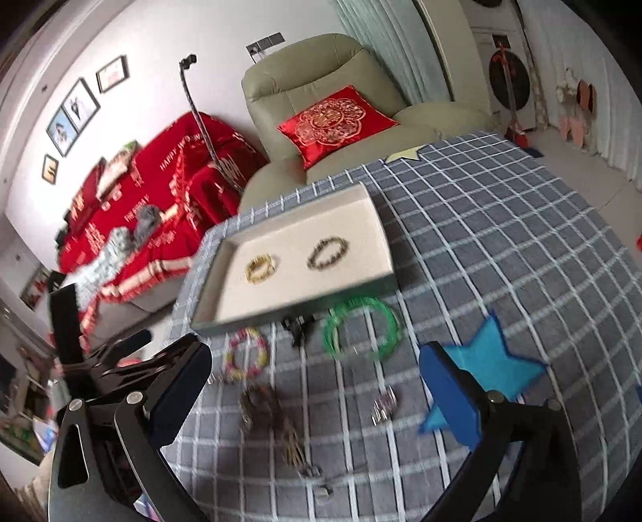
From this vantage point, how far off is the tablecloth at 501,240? I'd estimate 23.5 cm.
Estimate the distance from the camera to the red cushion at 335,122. That's 86.3 cm.
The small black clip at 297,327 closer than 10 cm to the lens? No
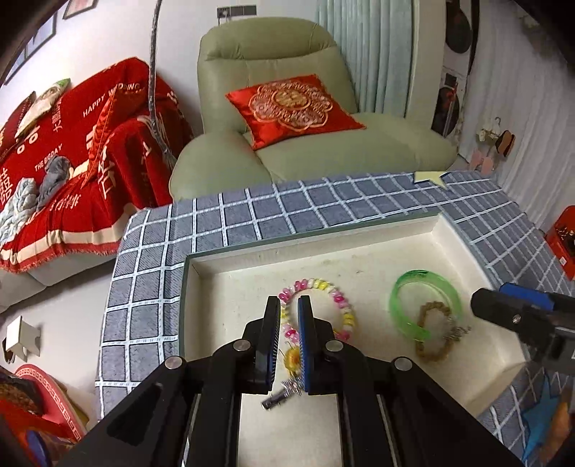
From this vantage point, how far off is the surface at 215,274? I'd estimate 21.4 cm.
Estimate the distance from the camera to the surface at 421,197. That's 30.3 cm.
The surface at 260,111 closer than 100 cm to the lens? Yes
